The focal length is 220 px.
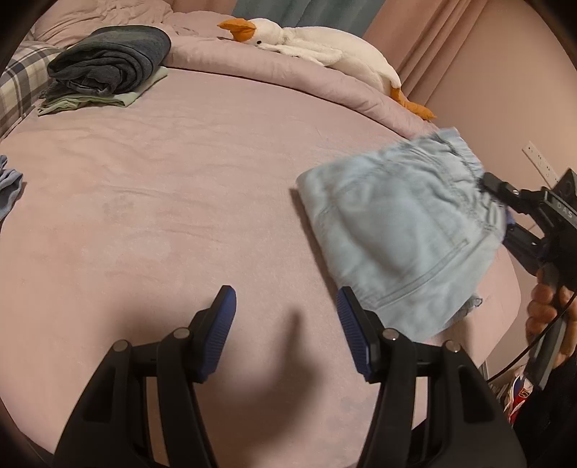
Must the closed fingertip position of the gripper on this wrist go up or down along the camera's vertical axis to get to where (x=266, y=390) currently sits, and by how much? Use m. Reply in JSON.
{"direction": "down", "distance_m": 0.068}

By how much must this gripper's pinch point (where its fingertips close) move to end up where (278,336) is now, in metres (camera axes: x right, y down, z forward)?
(-0.006, 0.037, 0.015)

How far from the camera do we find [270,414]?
0.110 metres

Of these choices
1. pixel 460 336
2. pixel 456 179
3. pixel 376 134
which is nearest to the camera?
pixel 456 179

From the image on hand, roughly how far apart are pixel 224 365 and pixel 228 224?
111 mm

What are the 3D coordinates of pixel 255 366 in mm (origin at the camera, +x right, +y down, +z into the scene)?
(-21, 88, 128)

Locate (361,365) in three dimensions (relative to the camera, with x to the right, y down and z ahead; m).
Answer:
(0.028, 0.049, 0.070)

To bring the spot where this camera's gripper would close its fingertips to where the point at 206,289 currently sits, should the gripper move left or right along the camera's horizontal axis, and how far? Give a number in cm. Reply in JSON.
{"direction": "left", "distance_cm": 5.7}

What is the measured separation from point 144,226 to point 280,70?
1.523 ft

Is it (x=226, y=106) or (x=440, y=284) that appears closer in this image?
(x=440, y=284)

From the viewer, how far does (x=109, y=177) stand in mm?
156

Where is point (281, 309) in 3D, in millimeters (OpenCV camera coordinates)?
(-4, 55, 158)

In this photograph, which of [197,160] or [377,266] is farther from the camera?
[197,160]

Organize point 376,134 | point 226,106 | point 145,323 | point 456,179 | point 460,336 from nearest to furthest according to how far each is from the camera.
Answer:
1. point 145,323
2. point 456,179
3. point 460,336
4. point 226,106
5. point 376,134

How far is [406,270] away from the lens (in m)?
0.142

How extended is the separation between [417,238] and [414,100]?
1722 millimetres

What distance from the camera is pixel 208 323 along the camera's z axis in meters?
0.080

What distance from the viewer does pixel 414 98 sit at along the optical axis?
1.217 meters

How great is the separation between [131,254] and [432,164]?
0.255 m

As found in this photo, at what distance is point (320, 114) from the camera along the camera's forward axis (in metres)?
0.403

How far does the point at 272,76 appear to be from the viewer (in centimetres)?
41.3

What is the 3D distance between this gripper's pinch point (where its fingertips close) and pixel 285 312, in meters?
0.035

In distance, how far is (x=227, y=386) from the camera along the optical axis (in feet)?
0.371

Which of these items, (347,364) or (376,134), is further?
(376,134)

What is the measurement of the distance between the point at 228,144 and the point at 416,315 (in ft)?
0.836

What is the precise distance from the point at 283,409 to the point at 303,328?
6.4cm

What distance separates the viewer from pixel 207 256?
0.159m
